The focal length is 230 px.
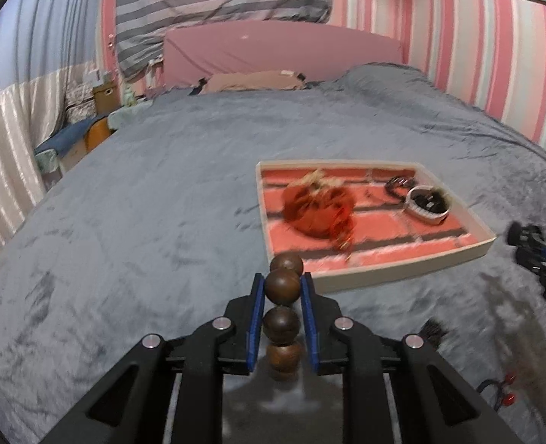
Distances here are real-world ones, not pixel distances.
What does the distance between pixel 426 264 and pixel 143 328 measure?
11.95 inches

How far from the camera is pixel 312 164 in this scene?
39.1 centimetres

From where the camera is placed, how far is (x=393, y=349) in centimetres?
6.4

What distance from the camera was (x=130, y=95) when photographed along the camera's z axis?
1515mm

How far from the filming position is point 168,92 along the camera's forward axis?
4.473 ft

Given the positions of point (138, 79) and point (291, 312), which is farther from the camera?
point (138, 79)

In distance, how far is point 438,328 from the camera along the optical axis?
160 mm

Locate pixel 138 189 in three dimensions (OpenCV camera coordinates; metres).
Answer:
(-0.253, -0.060, 0.385)

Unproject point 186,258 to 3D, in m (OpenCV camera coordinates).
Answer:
(-0.103, 0.043, 0.262)

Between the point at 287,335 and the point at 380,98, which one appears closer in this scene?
the point at 287,335

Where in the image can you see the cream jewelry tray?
(406, 269)

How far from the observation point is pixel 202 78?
58.60 inches

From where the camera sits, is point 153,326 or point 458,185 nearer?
point 153,326

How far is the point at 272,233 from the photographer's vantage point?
29.4 cm

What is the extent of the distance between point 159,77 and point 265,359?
2.095 meters

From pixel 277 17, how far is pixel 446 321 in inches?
80.63

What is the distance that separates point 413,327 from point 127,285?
30.7cm

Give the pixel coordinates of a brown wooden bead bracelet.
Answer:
(283,320)

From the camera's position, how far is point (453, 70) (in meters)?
0.984
